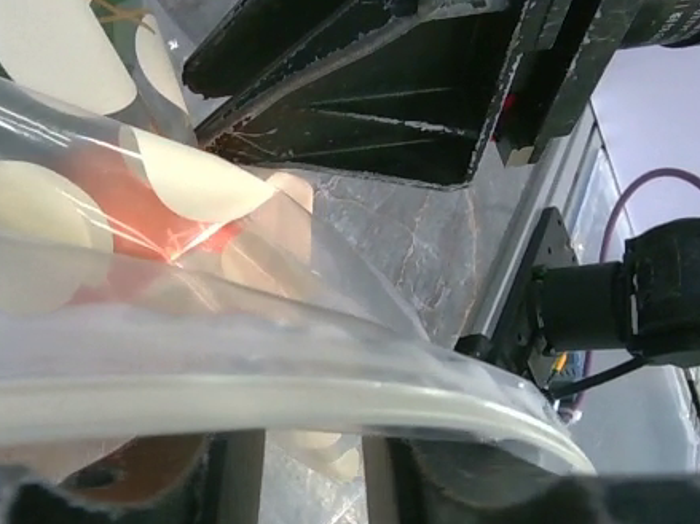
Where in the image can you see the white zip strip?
[120,408]

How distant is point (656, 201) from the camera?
71.6cm

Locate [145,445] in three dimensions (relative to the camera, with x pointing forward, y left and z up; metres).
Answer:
(0.084, 0.028, -0.025)

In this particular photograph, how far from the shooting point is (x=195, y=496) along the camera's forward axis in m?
0.064

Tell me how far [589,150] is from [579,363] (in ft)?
0.830

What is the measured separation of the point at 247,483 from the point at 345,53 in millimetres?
96

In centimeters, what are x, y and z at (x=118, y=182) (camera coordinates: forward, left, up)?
(10.8, 4.1, 1.4)

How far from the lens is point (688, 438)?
2.854 ft

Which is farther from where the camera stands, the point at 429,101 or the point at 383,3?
the point at 429,101

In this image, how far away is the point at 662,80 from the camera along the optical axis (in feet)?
2.104

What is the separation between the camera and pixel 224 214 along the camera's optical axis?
122 mm

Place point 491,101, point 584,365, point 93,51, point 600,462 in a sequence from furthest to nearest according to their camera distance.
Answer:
point 600,462 → point 584,365 → point 491,101 → point 93,51

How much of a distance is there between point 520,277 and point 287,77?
13.36 inches

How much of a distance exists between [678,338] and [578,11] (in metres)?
0.311

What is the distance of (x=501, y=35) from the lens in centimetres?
13.9

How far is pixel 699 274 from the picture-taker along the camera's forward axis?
0.379m

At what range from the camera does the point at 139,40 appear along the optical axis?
5.90 inches

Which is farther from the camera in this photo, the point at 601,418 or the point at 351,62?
the point at 601,418
